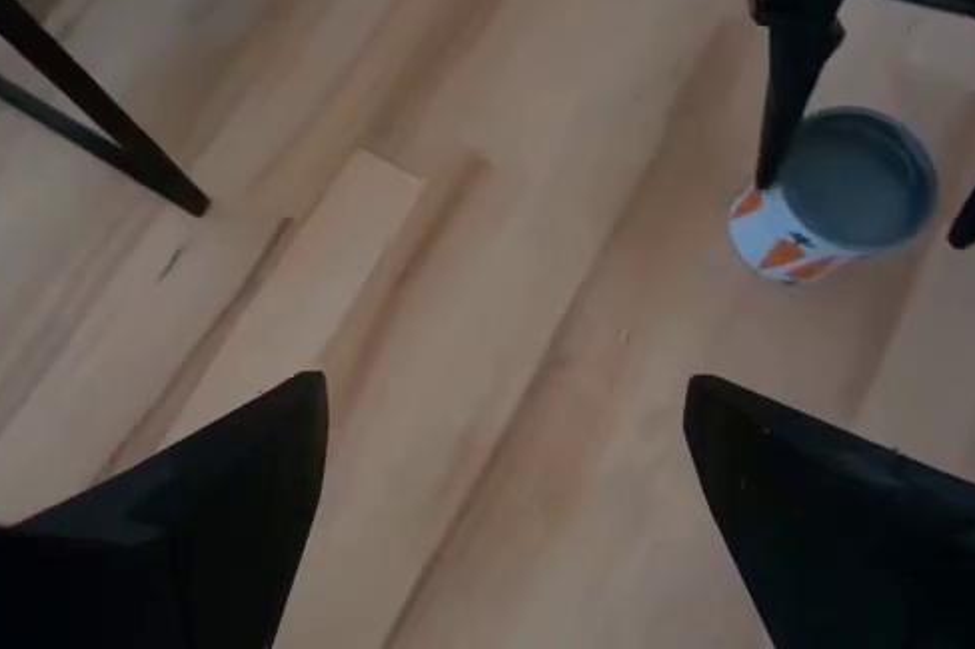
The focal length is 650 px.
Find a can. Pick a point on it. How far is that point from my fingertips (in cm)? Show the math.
Where the fingertips would meet: at (517, 408), depth ≈ 11.0 cm
Can: at (846, 206), depth ≈ 26.8 cm
Ahead = object depth - fingertip depth = 26.8 - 11.0 = 15.8 cm
Right of the fingertips ≈ 15.2 cm
Down from the fingertips ≈ -5.6 cm
Distance = sqrt(ahead^2 + right^2 + down^2) = sqrt(15.8^2 + 15.2^2 + (-5.6)^2) = 22.6 cm
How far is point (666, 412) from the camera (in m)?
0.304
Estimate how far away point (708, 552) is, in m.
0.288
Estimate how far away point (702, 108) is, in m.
0.343
